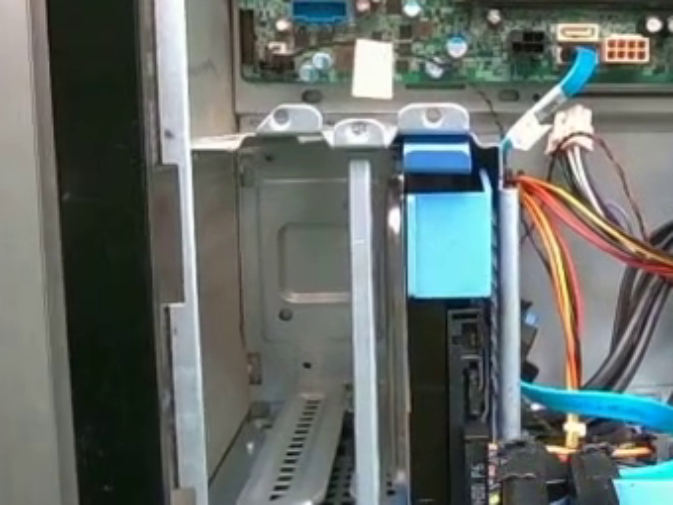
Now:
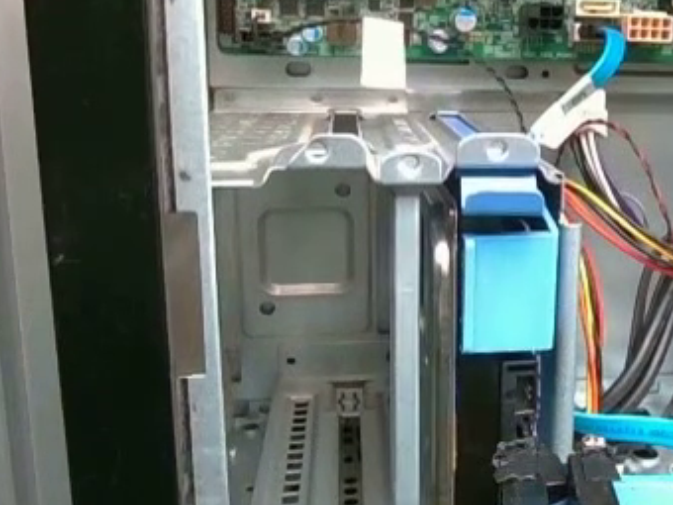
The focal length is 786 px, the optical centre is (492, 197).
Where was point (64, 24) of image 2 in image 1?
[74, 10]
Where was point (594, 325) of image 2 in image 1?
[572, 317]
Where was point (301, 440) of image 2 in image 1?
[306, 428]
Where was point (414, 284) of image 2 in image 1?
[366, 237]
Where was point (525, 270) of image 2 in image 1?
[461, 223]
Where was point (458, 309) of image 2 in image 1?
[405, 260]
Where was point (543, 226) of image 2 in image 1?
[479, 187]
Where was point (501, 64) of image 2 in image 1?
[493, 88]
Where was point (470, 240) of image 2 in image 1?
[411, 197]
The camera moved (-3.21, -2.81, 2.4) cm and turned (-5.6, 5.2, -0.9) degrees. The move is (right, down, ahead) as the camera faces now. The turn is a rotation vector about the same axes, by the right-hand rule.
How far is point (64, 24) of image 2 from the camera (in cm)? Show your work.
Same point in image 1: (74, 10)
Lens distortion: small
Without the rotation = (74, 10) rotated by (5.6, -5.2, 0.9) degrees = (-33, -94)
Disparity in y = -94 − 24 = -118 px
Pixels from centre = -94 − 197 = -291 px
Depth = (focal length × move down − pixels from centre × move ahead) ÷ disparity = (786 × (-2.81) − (-291) × 2.4) ÷ (-118) = (-2208.66 − (-698.4)) ÷ (-118) = -1510.26 ÷ (-118) = 12.8 cm
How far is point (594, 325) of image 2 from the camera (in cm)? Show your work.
Same point in image 1: (572, 317)
Lens distortion: small
Without the rotation = (572, 317) rotated by (5.6, -5.2, 0.9) degrees = (499, 240)
Disparity in x = 499 − 594 = -95 px
Pixels from centre = 499 − 492 = 7 px
Depth = (focal length × move right − pixels from centre × move ahead) ÷ disparity = (786 × (-3.21) − 7 × 2.4) ÷ (-95) = (-2523.06 − 16.8) ÷ (-95) = -2539.86 ÷ (-95) = 26.7 cm
